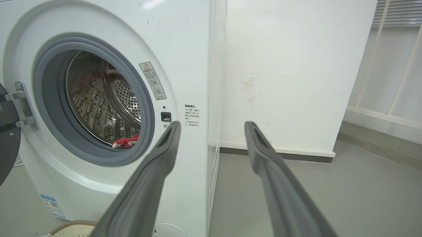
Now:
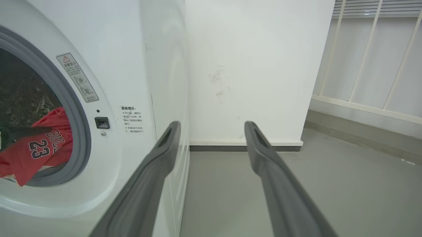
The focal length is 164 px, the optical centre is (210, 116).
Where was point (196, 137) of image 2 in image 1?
[227, 140]
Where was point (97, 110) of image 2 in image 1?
[163, 107]
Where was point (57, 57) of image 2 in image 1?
[139, 64]
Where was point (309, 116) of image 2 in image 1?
[344, 128]
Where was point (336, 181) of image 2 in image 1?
[369, 196]
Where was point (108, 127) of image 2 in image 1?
[170, 120]
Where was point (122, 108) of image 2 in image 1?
[185, 105]
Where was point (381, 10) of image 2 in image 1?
out of view
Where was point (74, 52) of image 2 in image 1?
[154, 61]
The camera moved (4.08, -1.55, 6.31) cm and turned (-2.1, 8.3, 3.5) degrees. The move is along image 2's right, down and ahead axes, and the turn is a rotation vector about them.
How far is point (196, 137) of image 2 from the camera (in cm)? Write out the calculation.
Same point in image 1: (227, 140)
Lens distortion: small
With the camera's turn undone = (227, 140) rotated by (2.1, -8.3, -3.5) degrees = (204, 133)
Shift in x = 204 − 196 = 8 px, too small to triangulate
Depth by eye ≈ 100.2 cm
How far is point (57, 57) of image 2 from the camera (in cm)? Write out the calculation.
Same point in image 1: (139, 64)
Lens distortion: too large to triangulate
Depth by eye ≈ 24.8 cm
